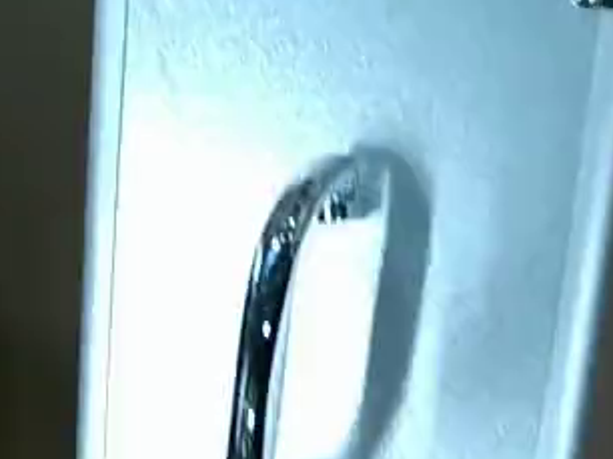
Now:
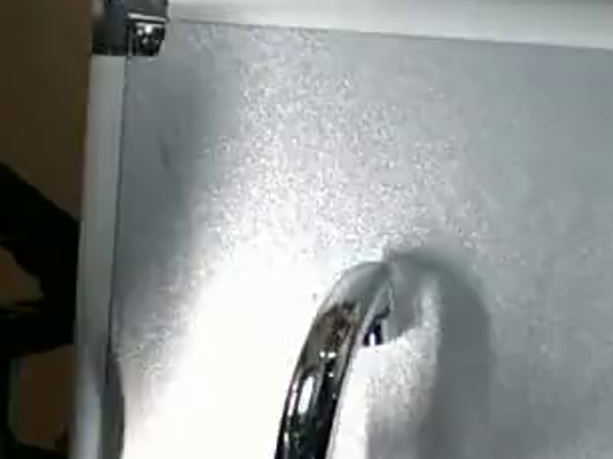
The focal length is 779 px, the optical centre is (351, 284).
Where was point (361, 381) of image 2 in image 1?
[331, 259]
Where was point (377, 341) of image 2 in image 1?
[342, 219]
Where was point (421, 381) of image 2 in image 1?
[382, 258]
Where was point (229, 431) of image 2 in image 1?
[219, 305]
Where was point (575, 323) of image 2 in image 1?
[511, 206]
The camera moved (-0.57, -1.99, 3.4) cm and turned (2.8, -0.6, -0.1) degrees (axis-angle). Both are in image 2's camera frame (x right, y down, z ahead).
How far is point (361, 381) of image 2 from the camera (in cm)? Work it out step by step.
Match in image 1: (331, 259)
Lens distortion: small
With the camera's turn undone = (331, 259) rotated by (-2.8, 0.6, 0.1) degrees = (339, 297)
Disparity in y = 297 - 381 = -84 px
Pixels from centre = 297 - 284 = 13 px
Depth = (focal length * move down - pixels from centre * move ahead) / disparity = (779 * (-1.99) - 13 * 3.4) / (-84) = (-1550.21 - 44.2) / (-84) = -1594.41 / (-84) = 19.0 cm
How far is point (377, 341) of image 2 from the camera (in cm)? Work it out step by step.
Match in image 1: (342, 219)
Lens distortion: small
With the camera's turn undone = (342, 219) rotated by (-2.8, 0.6, 0.1) degrees = (350, 257)
Disparity in y = 257 - 341 = -84 px
Pixels from centre = 257 - 284 = -27 px
Depth = (focal length * move down - pixels from centre * move ahead) / disparity = (779 * (-1.99) - (-27) * 3.4) / (-84) = (-1550.21 - (-91.8)) / (-84) = -1458.41 / (-84) = 17.4 cm
